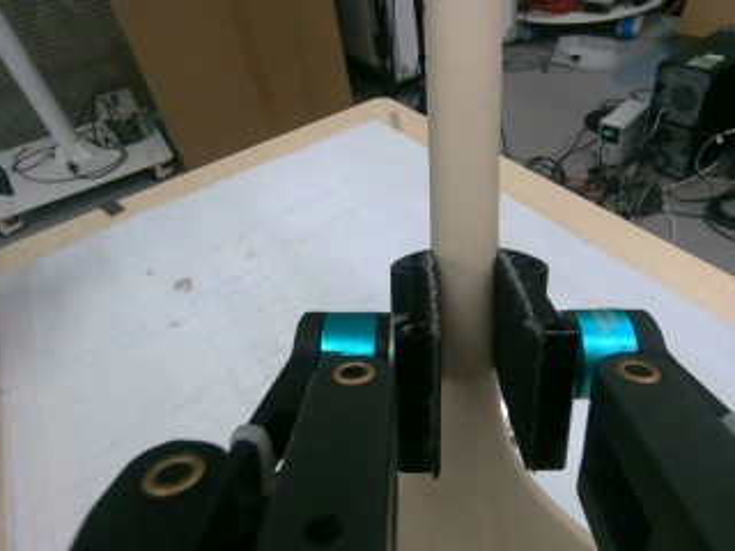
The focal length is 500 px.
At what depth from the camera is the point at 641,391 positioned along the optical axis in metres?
0.06

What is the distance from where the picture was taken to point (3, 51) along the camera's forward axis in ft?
6.33

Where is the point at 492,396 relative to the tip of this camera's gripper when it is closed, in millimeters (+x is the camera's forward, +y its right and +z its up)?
(0, 9, -19)

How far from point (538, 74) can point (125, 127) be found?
188.1 centimetres

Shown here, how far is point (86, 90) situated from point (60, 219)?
0.74 meters

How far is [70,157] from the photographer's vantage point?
2187mm

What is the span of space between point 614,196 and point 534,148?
0.43 meters

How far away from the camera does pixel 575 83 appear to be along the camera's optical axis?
7.132 ft

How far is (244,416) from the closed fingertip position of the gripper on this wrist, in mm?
314

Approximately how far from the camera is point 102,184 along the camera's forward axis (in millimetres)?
2120

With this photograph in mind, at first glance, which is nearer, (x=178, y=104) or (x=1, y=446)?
(x=1, y=446)

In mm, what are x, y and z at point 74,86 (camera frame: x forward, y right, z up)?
(2323, -1290, 840)

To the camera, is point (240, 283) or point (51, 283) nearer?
point (240, 283)

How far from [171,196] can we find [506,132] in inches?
62.52

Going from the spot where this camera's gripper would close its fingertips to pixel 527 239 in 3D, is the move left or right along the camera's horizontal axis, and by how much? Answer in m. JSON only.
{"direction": "right", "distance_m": 0.137}

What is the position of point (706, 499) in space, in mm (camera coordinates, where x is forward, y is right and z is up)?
(45, 33, -22)

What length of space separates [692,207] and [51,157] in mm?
2520

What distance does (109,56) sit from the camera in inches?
91.39

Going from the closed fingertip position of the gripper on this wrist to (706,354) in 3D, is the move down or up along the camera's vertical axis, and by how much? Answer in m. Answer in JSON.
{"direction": "down", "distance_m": 0.050}

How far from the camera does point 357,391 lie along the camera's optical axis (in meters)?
0.07

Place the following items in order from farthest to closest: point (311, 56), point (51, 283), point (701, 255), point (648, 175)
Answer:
point (311, 56) > point (648, 175) > point (701, 255) > point (51, 283)

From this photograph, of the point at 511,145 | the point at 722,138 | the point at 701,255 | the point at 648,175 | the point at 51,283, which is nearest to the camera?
the point at 51,283

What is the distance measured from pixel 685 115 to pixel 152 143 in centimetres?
204.6

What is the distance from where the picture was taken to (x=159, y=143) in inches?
87.48

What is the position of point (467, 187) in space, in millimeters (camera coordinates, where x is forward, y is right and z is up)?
(97, 20, 17)

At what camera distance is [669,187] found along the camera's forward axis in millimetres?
1508

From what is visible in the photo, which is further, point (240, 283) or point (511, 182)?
point (511, 182)
